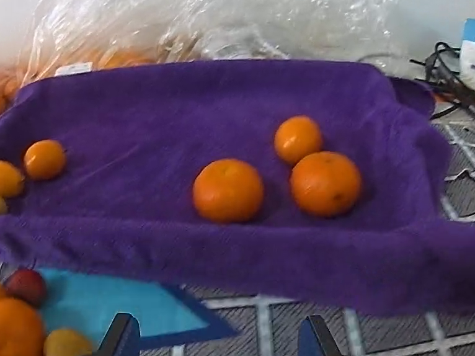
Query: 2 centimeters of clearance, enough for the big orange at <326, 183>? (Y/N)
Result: N.
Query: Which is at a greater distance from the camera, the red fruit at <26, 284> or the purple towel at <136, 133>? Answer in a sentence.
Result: As for the red fruit at <26, 284> and the purple towel at <136, 133>, the farther away is the purple towel.
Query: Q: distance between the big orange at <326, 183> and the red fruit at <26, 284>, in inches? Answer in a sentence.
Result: The red fruit at <26, 284> lies at a distance from the big orange at <326, 183> of about 6.9 inches.
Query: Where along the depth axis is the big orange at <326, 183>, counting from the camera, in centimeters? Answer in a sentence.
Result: In this image, the depth of the big orange at <326, 183> is roughly 20.3 centimeters.
